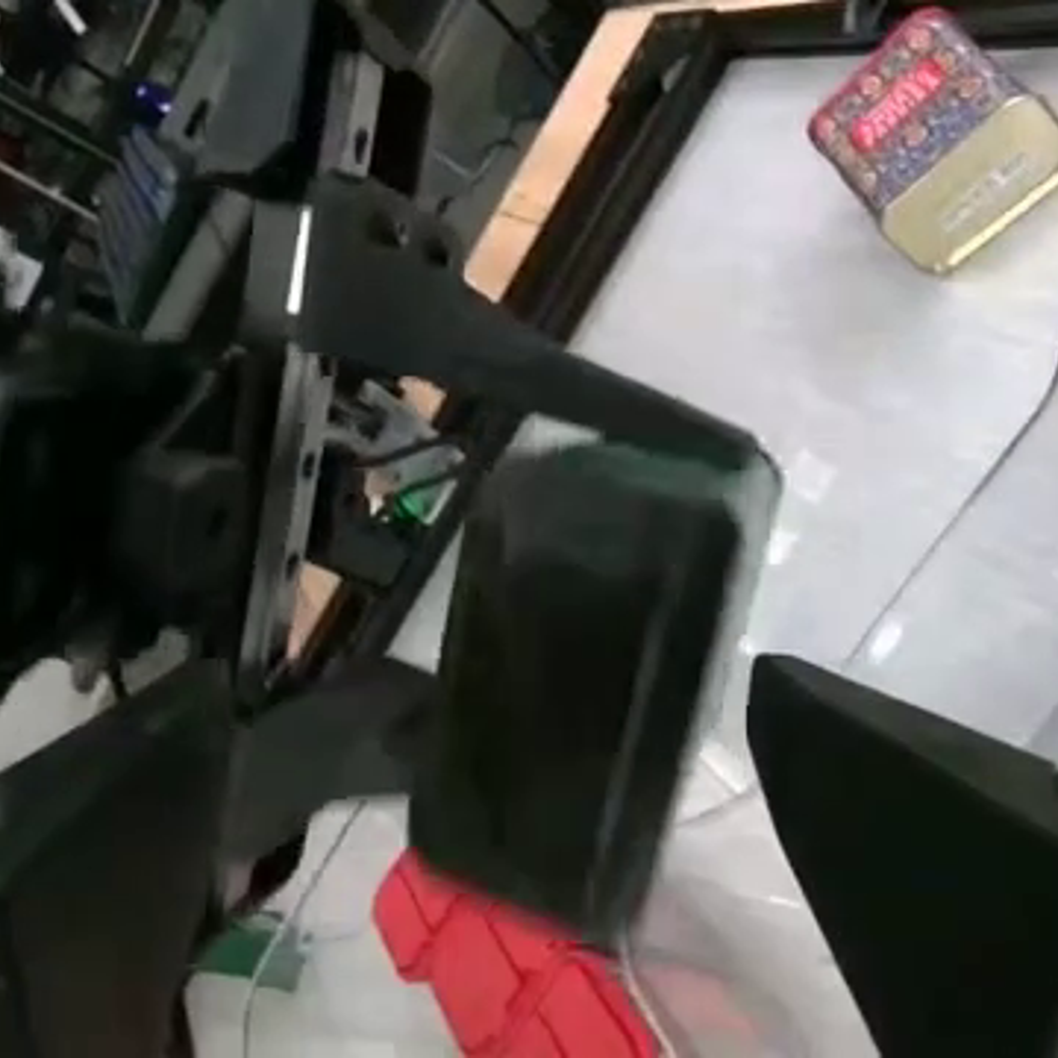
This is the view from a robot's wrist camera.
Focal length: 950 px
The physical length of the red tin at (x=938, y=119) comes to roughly 3.6in.
